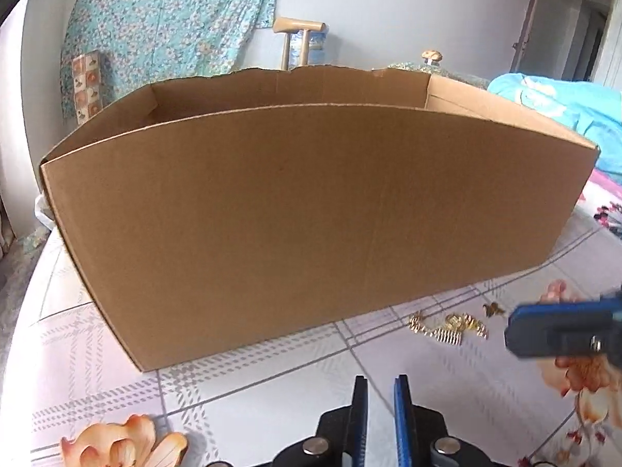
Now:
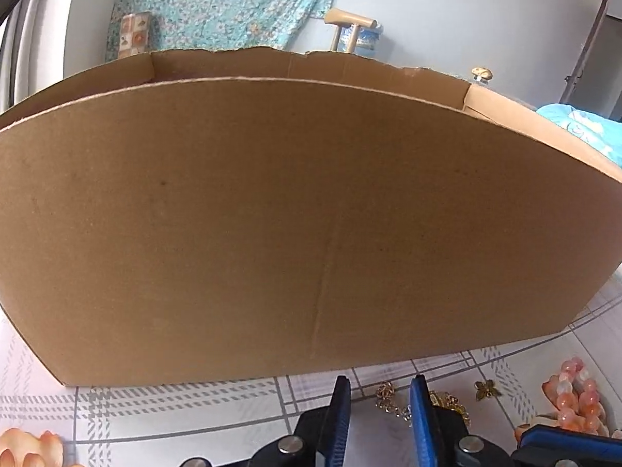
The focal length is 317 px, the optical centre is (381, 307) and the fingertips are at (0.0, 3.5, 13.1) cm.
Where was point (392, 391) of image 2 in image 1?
[421, 319]
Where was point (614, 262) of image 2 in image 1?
[571, 204]
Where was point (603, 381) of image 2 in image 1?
[585, 297]
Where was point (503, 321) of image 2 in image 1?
[494, 255]
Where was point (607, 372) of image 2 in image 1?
[589, 291]
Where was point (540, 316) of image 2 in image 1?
[524, 253]
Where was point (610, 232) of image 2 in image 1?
[565, 181]
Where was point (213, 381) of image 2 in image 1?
[284, 335]
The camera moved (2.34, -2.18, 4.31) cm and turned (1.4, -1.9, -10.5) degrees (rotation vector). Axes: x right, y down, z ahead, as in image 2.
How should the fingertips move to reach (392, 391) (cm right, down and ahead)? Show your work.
Same point in image 1: (421, 319)
Lens distortion: small
Corrected for the turn = (421, 319) rotated by (-1.4, 1.9, 10.5) degrees = (428, 335)
Shift in y = 335 - 391 = -56 px
Pixels from centre = 335 - 307 = 28 px
Depth = (focal length * move down - pixels from centre * move ahead) / shift = (317 * (-2.18) - 28 * 4.31) / (-56) = (-691.06 - 120.68) / (-56) = -811.74 / (-56) = 14.5 cm
Right of the camera = (x - centre x) * depth / focal length = (392 - 381) * 14.5 / 317 = 0.5 cm
Down from the camera = (y - centre y) * depth / focal length = (391 - 307) * 14.5 / 317 = 3.8 cm
Offset = (right, down, depth) - fingertips = (0.5, 3.8, 14.5) - (0.0, 3.5, 13.1) = (0.5, 0.3, 1.4) cm
Is that point where the fingertips would close? maybe
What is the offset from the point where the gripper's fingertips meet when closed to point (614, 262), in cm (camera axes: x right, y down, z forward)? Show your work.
Same point in image 1: (571, 204)
Lens distortion: too large to triangulate
Depth by eye ~ 14.2 cm
Right of the camera ~ 13.1 cm
Down from the camera ~ -2.5 cm
Offset = (right, down, depth) - fingertips = (13.1, -2.5, 14.2) - (0.0, 3.5, 13.1) = (13.1, -6.0, 1.1) cm
Is that point where the fingertips would close? no
